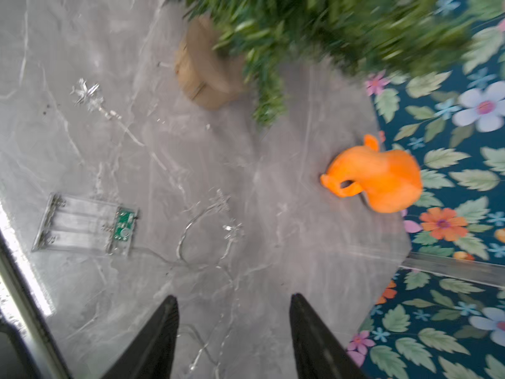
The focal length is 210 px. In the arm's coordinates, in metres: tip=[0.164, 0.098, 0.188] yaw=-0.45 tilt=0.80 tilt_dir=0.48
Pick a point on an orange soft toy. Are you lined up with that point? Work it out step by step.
Orange soft toy: pixel (383, 174)
Spot straight below the gripper: (150, 252)
Offset right in the picture ~ 0.385 m
Offset up in the picture ~ 0.113 m
Picture right, in the arm's axes = (cos(yaw), sin(yaw)) = (cos(-0.45), sin(-0.45)) = (0.900, -0.435)
Picture up, in the arm's axes = (-sin(yaw), cos(yaw)) = (0.435, 0.900)
Move = offset right * picture right + offset up * picture up = 0.385 * (0.900, -0.435) + 0.113 * (0.435, 0.900) = (0.396, -0.066) m
New position = tip + move = (0.164, 0.098) + (0.396, -0.066) = (0.560, 0.032) m
Length of the move = sqrt(0.396**2 + (-0.066)**2) = 0.401 m
Lined up (within 0.02 m)? 0.401 >= 0.02, so no
